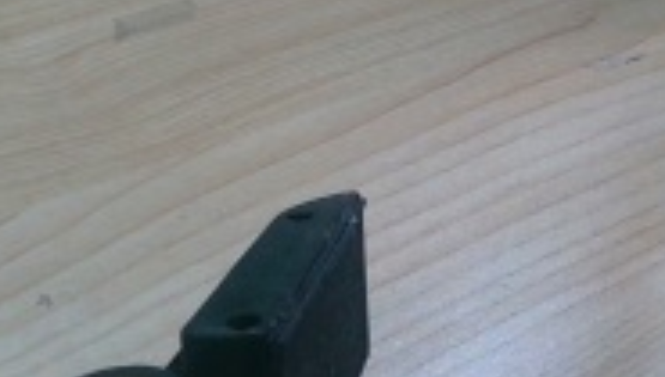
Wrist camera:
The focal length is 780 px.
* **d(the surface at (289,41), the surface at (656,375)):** 130 mm
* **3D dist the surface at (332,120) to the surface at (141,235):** 52 mm
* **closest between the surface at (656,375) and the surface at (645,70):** the surface at (656,375)
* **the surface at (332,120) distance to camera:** 194 mm
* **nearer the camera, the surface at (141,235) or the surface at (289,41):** the surface at (141,235)
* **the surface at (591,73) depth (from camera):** 203 mm
